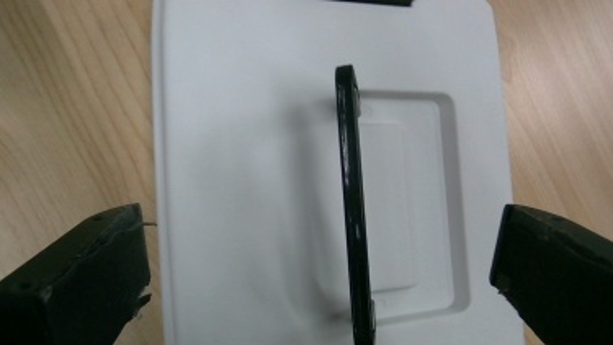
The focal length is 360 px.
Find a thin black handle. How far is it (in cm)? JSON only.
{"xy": [357, 203], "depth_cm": 12.1}
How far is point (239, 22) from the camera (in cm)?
15.6
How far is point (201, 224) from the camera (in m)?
0.148
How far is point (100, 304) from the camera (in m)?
0.070
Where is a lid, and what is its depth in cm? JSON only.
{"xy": [247, 164], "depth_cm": 15.4}
